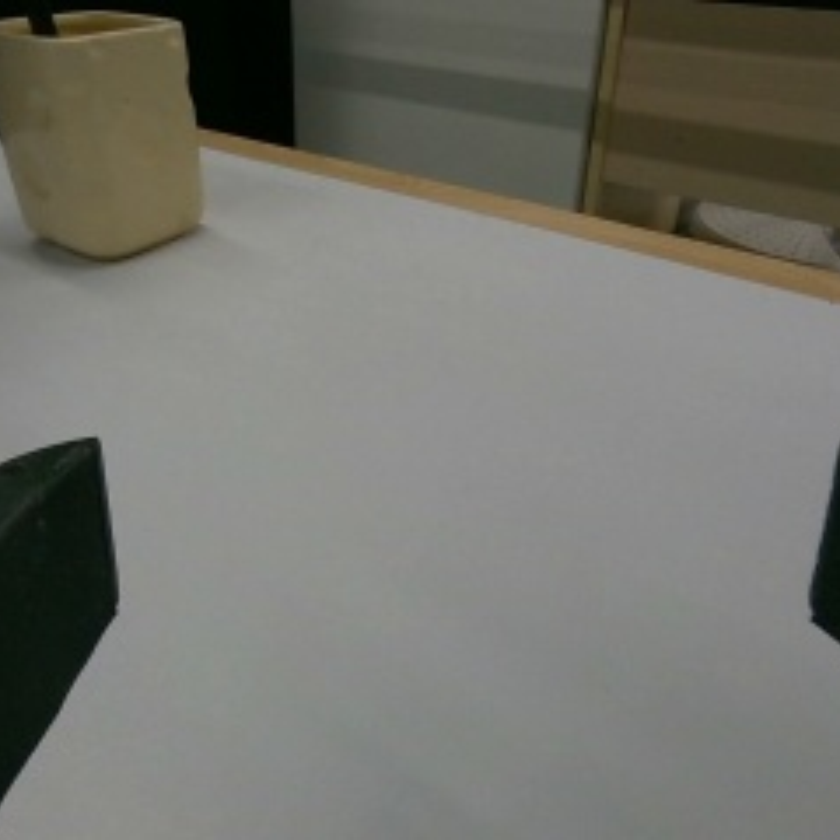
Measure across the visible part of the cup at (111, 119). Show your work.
Physical span ≈ 10.1 cm
Endpoints: (1, 150), (190, 97)
Span in pixels = √((190 − 1)² + (150 − 97)²) = 196 px
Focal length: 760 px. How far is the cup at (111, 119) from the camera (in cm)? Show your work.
Depth = focal length × physical span ÷ span in pixels = 760 × 10.1 ÷ 196 = 39.2 cm
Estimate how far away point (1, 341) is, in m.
0.334
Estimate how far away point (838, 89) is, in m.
1.217
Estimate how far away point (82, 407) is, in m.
0.290
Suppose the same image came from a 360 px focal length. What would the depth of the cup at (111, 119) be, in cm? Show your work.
Depth = focal length × physical span ÷ span in pixels = 360 × 10.1 ÷ 196 = 18.6 cm
